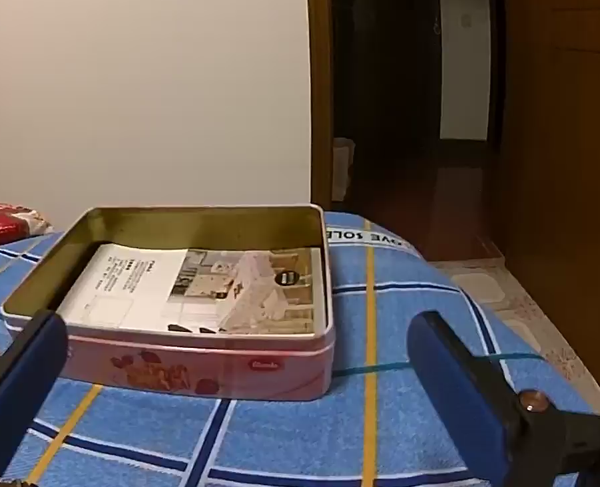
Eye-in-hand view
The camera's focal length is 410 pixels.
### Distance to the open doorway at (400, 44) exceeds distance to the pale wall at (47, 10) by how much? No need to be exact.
1.5 m.

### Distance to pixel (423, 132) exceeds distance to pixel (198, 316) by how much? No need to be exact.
2.6 m.

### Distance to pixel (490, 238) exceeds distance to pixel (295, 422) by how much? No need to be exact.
1.5 m.

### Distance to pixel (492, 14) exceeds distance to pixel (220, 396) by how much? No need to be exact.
2.2 m.

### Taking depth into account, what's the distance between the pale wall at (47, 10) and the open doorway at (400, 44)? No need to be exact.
2.3 m.

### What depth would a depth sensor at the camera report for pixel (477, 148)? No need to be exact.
2.9 m.

